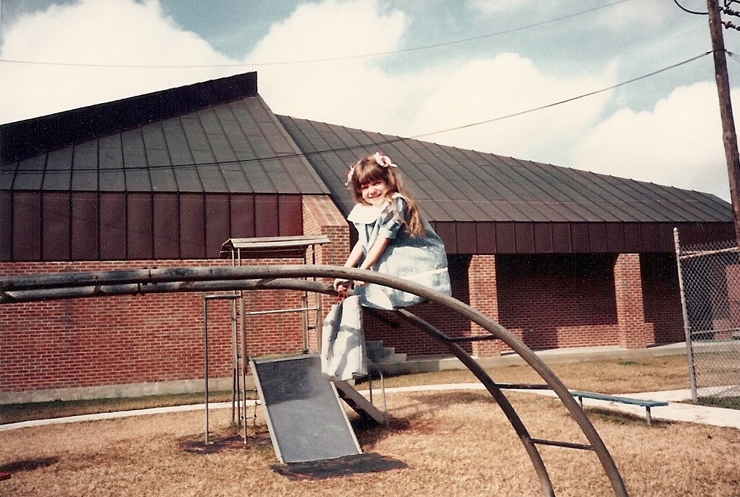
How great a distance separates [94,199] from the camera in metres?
13.9

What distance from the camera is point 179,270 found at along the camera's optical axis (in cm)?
256

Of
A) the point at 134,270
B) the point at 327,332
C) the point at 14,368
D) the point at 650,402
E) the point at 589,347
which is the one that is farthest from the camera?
the point at 589,347

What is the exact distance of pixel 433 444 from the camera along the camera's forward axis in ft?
26.9

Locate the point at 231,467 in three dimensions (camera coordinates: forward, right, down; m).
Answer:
(7.55, -1.68, 2.65)

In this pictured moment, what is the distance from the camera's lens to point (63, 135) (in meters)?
16.5

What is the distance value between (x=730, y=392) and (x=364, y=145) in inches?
567

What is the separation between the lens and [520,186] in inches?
807

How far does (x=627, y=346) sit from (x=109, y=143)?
1558 centimetres

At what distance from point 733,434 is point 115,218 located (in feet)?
40.3

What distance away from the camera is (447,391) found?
1227cm

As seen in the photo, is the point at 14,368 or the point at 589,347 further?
the point at 589,347

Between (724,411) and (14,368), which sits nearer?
(724,411)

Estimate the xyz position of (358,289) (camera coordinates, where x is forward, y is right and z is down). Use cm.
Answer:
(359, -7, 24)

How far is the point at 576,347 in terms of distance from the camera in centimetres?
1867

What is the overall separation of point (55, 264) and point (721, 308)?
20.1 meters

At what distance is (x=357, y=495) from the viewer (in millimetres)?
6316

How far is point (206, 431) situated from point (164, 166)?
8.67 meters

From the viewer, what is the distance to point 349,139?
22344 mm

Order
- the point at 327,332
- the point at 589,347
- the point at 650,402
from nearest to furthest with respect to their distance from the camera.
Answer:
the point at 327,332
the point at 650,402
the point at 589,347

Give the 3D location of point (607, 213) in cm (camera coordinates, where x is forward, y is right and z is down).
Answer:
(1914, 727, -106)

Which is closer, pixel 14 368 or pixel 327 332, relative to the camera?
pixel 327 332

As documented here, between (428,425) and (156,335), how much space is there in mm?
7131
